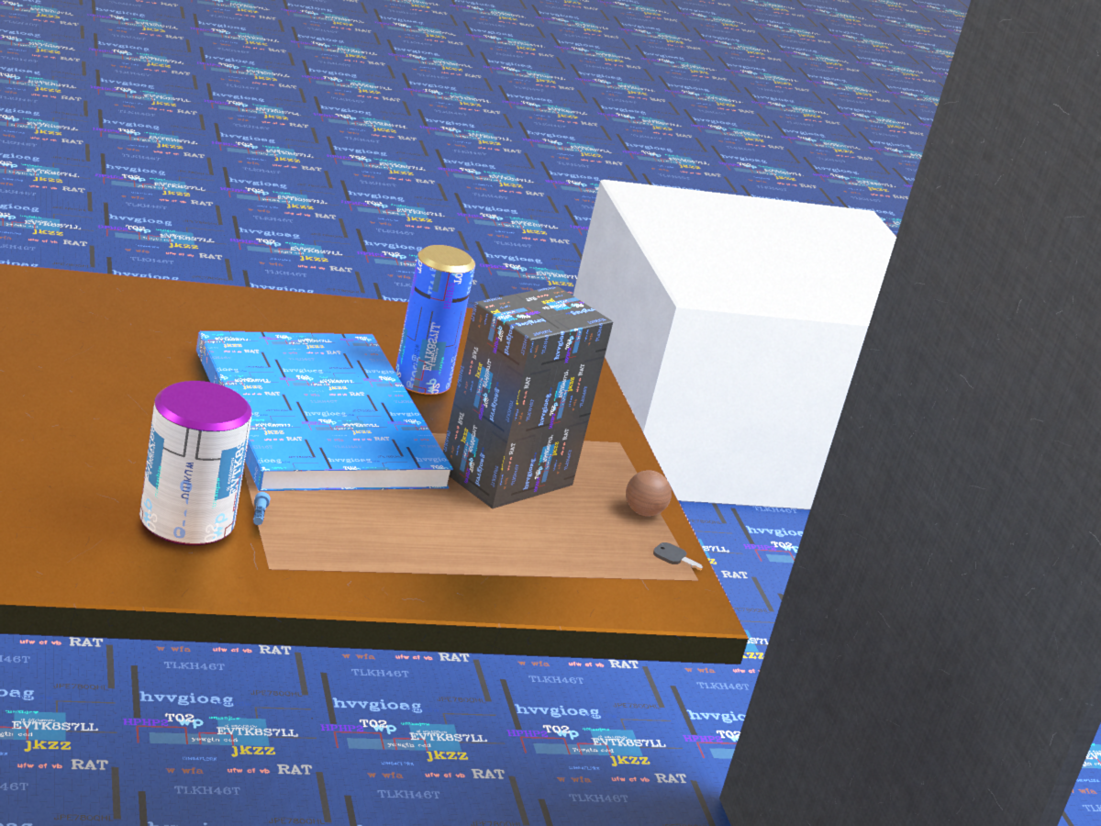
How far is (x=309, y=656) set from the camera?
2.531 m

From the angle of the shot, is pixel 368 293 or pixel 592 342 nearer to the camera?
pixel 592 342

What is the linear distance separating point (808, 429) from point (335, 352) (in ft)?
4.603

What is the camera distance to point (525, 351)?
1.599 meters

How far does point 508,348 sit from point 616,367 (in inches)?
61.38

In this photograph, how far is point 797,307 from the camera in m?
3.002

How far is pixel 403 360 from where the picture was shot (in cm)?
181.4

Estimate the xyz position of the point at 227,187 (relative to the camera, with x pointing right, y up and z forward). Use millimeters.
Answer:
(-632, 440, 3827)

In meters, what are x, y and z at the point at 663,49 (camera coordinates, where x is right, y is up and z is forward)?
(0.306, 0.982, 5.287)

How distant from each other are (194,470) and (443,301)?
1.203 ft

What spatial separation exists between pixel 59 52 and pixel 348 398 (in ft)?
9.217

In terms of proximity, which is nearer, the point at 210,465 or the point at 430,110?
the point at 210,465

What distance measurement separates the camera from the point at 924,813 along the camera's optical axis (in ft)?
6.376

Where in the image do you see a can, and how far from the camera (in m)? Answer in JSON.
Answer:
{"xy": [434, 319], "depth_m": 1.783}

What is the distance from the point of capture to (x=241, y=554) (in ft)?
5.008

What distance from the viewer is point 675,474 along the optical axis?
3.068 m

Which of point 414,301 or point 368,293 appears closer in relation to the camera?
point 414,301

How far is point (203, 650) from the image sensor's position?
2.496 meters
